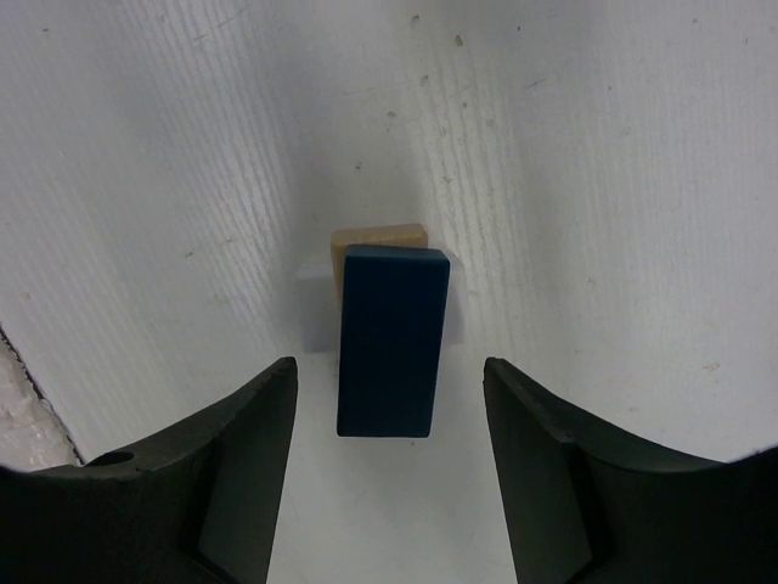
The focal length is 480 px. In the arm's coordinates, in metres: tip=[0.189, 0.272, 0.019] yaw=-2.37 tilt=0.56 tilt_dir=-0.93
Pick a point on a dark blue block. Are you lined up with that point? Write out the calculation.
Dark blue block: at (395, 286)
Spot straight below the gripper: (394, 357)
Offset right in the image ≈ 0.000 m
Offset up in the image ≈ 0.025 m
Image right, in the arm's axes = (cos(yaw), sin(yaw)) = (cos(-2.37), sin(-2.37)) = (-0.717, -0.697)
Image up, in the arm's axes = (-sin(yaw), cos(yaw)) = (0.697, -0.717)
Move = offset right × image right + offset up × image up = 0.000 × (-0.717, -0.697) + 0.025 × (0.697, -0.717) = (0.017, -0.018) m
Target = tip + move = (0.189, 0.272) + (0.017, -0.018) = (0.206, 0.254) m
Length of the move = √(0.017² + (-0.018)²) = 0.025 m
Lined up (within 0.02 m)? 0.025 ≥ 0.02, so no
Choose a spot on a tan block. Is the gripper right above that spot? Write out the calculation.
Tan block: at (398, 236)
Spot straight below the gripper: (394, 357)
Offset right in the image ≈ 0.003 m
Offset up in the image ≈ 0.032 m
Image right, in the arm's axes = (cos(yaw), sin(yaw)) = (cos(-2.37), sin(-2.37)) = (-0.717, -0.697)
Image up, in the arm's axes = (-sin(yaw), cos(yaw)) = (0.697, -0.717)
Move = offset right × image right + offset up × image up = 0.003 × (-0.717, -0.697) + 0.032 × (0.697, -0.717) = (0.020, -0.025) m
Target = tip + move = (0.189, 0.272) + (0.020, -0.025) = (0.209, 0.247) m
Length of the move = √(0.020² + (-0.025)²) = 0.032 m
Lined up (within 0.02 m)? 0.032 ≥ 0.02, so no
